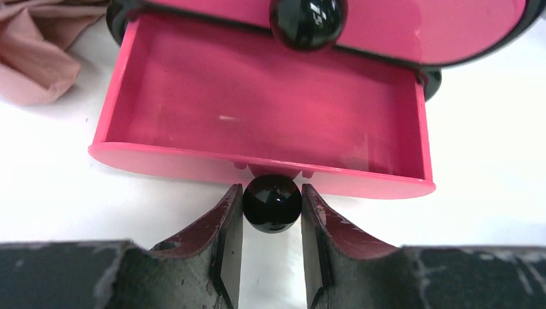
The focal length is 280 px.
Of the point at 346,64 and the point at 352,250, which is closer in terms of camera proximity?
the point at 352,250

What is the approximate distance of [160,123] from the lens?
158 mm

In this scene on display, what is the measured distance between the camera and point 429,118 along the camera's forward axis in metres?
0.220

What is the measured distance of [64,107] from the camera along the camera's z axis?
0.170 meters

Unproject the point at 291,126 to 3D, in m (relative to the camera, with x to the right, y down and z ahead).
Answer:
(0.009, -0.018, 0.171)

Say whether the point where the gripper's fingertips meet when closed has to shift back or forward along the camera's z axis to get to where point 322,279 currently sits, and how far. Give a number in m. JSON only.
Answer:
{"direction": "back", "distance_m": 0.073}

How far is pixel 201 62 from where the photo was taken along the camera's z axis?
166 mm

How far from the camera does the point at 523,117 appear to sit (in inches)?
9.40

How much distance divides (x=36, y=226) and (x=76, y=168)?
36 mm

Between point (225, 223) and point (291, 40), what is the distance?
7.1 cm

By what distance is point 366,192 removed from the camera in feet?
0.515

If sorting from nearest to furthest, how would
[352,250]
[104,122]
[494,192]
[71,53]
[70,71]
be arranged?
[352,250] → [104,122] → [70,71] → [71,53] → [494,192]

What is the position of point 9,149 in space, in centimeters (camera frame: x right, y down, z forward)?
(-15.3, -0.3, 15.8)

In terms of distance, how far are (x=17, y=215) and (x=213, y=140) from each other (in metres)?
0.112

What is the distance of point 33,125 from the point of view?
16.4 centimetres

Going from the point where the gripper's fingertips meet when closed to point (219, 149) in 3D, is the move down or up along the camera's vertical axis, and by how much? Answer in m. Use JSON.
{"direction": "up", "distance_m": 0.022}

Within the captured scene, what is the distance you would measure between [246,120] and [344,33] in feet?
0.235

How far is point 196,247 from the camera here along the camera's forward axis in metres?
0.071

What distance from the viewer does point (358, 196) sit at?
16.6 cm

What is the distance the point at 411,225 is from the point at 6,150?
0.831ft

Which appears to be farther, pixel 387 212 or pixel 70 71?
pixel 387 212

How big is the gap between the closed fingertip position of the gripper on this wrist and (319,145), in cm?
4.3

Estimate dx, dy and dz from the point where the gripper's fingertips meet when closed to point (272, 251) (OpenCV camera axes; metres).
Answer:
(-0.001, 0.039, 0.018)

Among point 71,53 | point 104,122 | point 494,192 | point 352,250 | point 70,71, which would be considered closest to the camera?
point 352,250

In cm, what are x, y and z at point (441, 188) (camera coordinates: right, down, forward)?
(12.0, 2.4, 20.3)

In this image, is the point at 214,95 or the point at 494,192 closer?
the point at 214,95

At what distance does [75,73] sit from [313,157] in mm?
141
